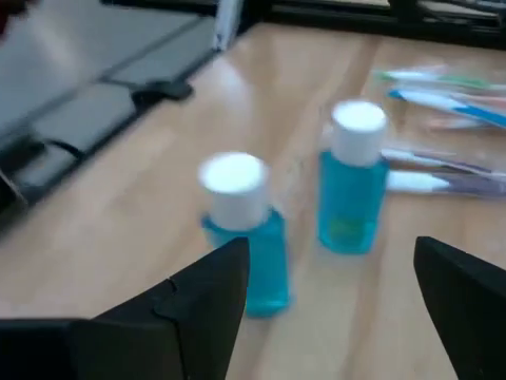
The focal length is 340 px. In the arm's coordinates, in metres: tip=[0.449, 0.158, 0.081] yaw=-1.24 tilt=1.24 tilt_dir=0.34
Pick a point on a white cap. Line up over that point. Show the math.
White cap: at (232, 173)
Where the gripper would land: (323, 360)
Error right in the picture ≈ -0.035 m
Error up in the picture ≈ 0.028 m
Picture right, in the arm's axes = (cos(yaw), sin(yaw)) = (cos(-1.24), sin(-1.24)) = (0.325, -0.946)
Picture up, in the arm's axes = (-sin(yaw), cos(yaw)) = (0.946, 0.325)
Move = error right * picture right + error up * picture up = -0.035 * (0.325, -0.946) + 0.028 * (0.946, 0.325) = (0.015, 0.042) m
Goal = tip + move = (0.449, 0.158) + (0.015, 0.042) = (0.464, 0.200) m
Length of the move = sqrt(0.015^2 + 0.042^2) = 0.045 m
Lined up before moving (within 0.02 m)? 0.045 >= 0.02, so no
